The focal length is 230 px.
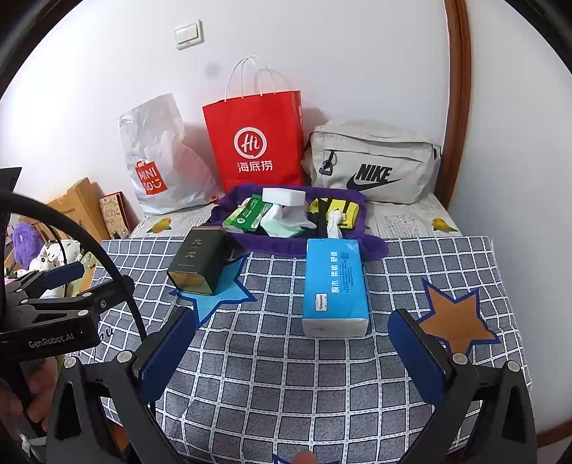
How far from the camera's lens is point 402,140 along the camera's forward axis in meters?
0.486

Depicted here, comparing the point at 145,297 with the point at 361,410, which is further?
the point at 145,297

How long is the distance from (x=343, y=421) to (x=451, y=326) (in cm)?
22.4

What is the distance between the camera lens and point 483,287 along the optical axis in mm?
305

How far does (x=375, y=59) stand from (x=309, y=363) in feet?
2.421

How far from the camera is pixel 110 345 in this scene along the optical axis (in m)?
0.286

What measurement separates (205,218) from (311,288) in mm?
383

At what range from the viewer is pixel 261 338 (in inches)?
11.91

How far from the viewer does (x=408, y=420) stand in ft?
0.566

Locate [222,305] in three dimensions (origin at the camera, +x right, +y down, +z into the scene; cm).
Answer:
(-10.8, 12.4, 35.8)

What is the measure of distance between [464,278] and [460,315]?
94 mm

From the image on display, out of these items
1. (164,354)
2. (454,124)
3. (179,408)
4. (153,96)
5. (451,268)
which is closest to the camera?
(164,354)

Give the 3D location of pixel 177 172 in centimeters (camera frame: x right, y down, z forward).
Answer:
(-27.7, -15.4, 51.4)

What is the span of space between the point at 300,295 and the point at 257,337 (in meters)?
0.101

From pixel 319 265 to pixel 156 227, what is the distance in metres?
0.479

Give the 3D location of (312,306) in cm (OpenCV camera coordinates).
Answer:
(3.4, 9.6, 28.1)

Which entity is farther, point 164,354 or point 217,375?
point 217,375

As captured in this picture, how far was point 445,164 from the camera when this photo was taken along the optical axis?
60.8 centimetres

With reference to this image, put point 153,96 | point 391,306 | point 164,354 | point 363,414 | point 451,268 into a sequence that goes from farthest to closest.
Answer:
point 153,96
point 451,268
point 391,306
point 363,414
point 164,354

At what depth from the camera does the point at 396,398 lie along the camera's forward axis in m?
0.198

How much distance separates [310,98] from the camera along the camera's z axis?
0.569m

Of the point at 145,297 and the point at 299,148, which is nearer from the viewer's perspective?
the point at 145,297

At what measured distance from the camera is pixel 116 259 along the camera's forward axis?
0.466m
